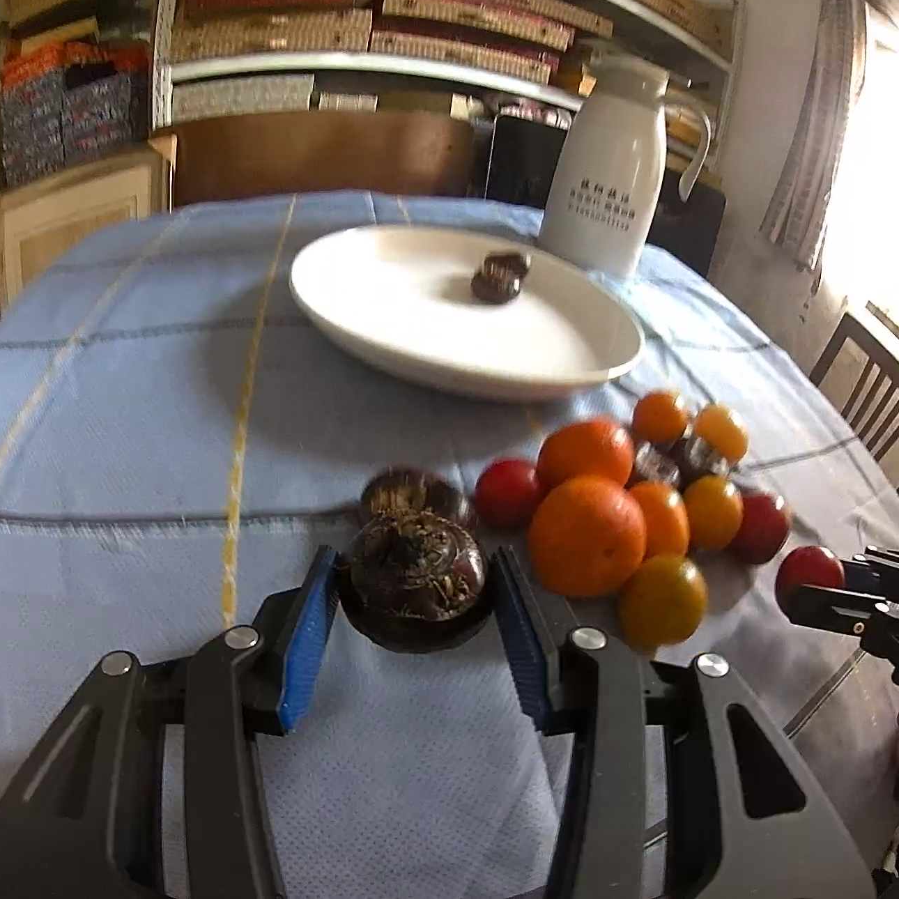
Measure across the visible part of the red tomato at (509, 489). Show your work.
True size ≈ 2.9 cm
Edge pixels: (509, 458), (509, 527)
Apparent size = 527 - 458 = 69 px
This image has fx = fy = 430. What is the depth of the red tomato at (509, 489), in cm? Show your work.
Distance = focal length × true size / apparent size = 430 × 2.9 / 69 = 18.1 cm
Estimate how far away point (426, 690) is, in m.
0.130
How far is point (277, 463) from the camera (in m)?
0.194
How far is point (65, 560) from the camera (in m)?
0.136
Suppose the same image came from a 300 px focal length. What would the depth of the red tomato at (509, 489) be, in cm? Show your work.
Distance = focal length × true size / apparent size = 300 × 2.9 / 69 = 12.6 cm
